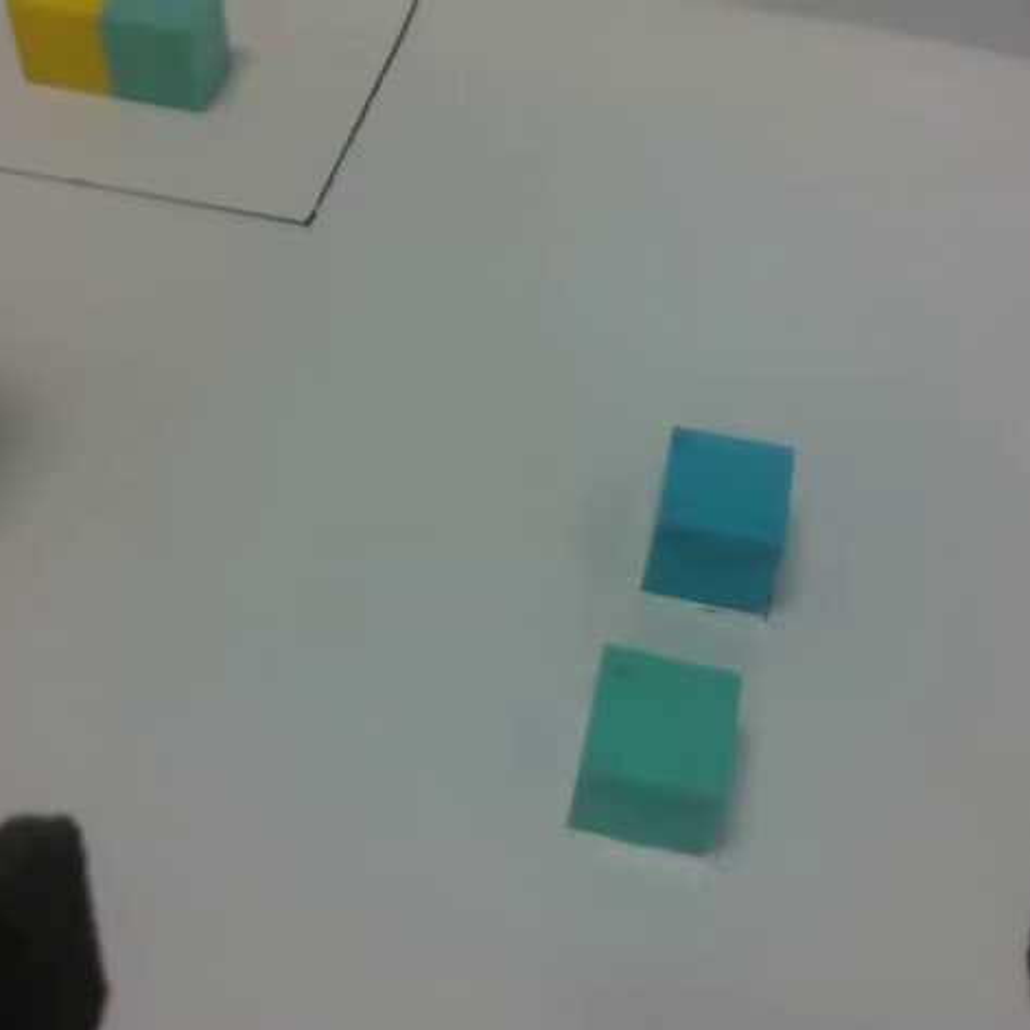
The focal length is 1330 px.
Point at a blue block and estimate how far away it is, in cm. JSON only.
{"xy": [727, 493], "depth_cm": 40.3}
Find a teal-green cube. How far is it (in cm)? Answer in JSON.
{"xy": [659, 764], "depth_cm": 34.7}
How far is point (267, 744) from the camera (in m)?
0.377
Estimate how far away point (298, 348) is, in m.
0.477
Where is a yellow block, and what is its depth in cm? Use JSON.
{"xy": [55, 42], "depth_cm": 54.3}
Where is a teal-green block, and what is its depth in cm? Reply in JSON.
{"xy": [167, 44], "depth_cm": 53.5}
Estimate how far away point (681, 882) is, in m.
0.363
